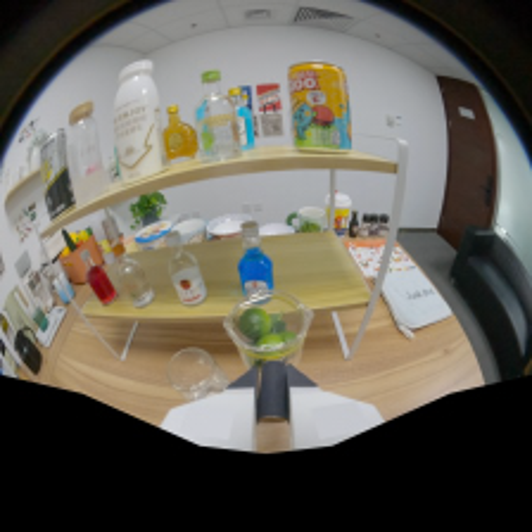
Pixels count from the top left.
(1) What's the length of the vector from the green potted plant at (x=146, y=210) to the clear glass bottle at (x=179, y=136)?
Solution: 1264 millimeters
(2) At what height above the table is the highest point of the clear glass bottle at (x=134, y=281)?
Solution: 243 millimeters
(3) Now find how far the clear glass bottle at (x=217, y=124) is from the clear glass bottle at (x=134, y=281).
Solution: 217 millimeters
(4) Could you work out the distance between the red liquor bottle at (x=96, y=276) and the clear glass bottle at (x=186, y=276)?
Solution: 170 millimeters
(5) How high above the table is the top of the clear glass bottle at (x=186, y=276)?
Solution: 250 millimeters
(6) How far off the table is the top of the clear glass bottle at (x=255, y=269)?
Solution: 257 millimeters
